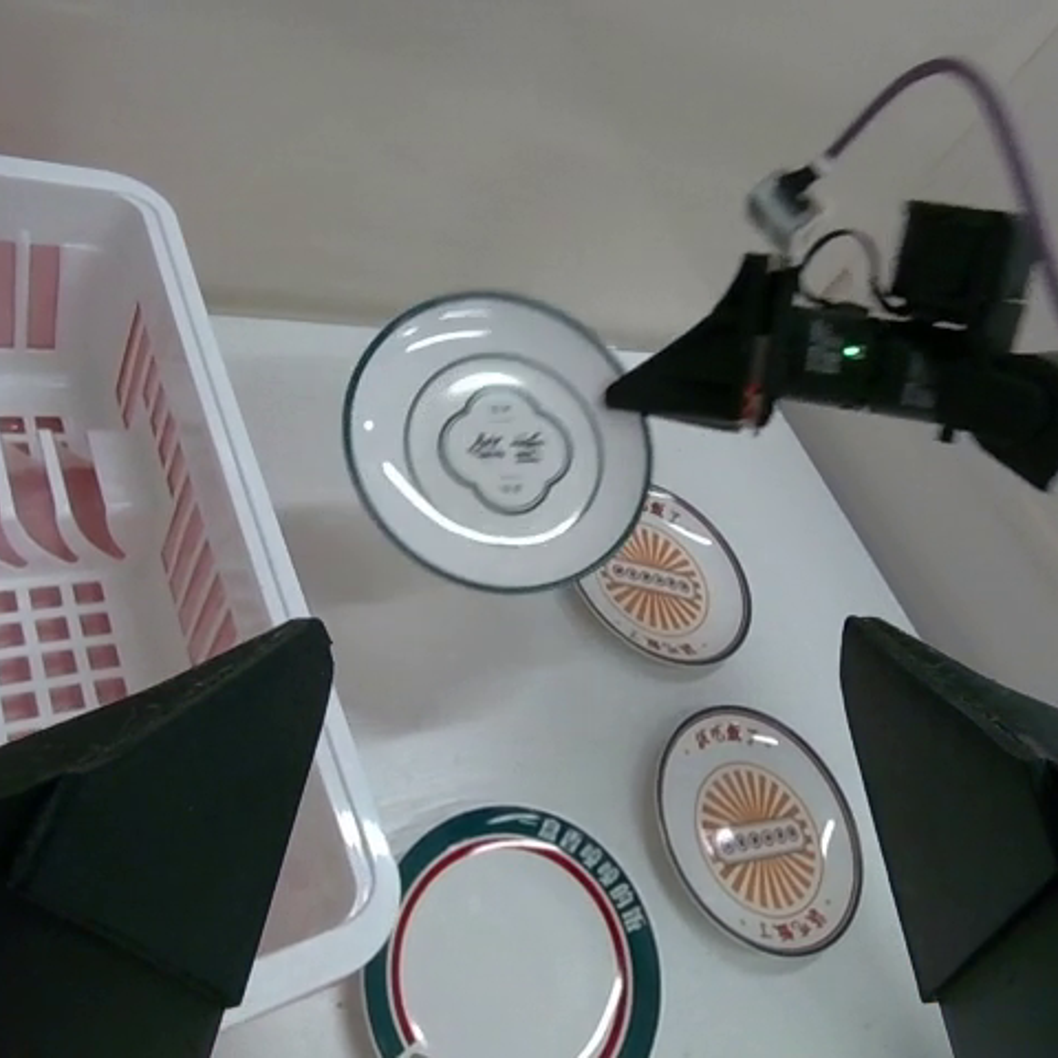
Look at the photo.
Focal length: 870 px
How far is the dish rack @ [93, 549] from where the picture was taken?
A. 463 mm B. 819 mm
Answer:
A
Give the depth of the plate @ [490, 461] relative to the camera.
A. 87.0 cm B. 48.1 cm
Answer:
B
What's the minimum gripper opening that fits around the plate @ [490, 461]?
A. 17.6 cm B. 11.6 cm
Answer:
A
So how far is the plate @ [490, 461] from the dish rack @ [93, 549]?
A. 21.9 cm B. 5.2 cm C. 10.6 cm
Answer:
A
